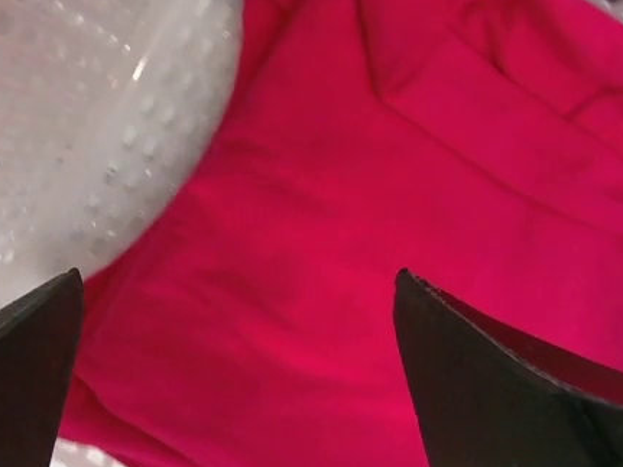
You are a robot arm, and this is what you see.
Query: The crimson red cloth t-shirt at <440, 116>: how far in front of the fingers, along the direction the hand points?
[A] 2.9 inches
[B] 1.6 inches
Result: [A] 2.9 inches
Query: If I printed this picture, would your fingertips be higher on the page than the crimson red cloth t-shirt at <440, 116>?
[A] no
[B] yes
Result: [A] no
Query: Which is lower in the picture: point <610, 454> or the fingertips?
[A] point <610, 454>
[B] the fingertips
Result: [A] point <610, 454>
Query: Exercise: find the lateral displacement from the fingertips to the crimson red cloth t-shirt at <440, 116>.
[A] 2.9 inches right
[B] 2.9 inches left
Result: [A] 2.9 inches right
